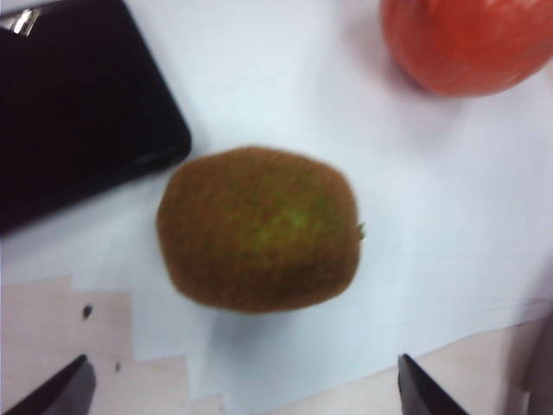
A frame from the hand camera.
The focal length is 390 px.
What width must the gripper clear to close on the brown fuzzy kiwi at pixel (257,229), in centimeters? 6.4 cm
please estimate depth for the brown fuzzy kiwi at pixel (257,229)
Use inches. 4.5 in
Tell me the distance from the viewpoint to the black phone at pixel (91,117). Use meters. 0.155 m
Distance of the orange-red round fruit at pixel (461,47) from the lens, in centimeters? 13.8 cm
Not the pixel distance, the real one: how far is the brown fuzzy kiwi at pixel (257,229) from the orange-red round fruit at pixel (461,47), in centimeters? 9.7 cm
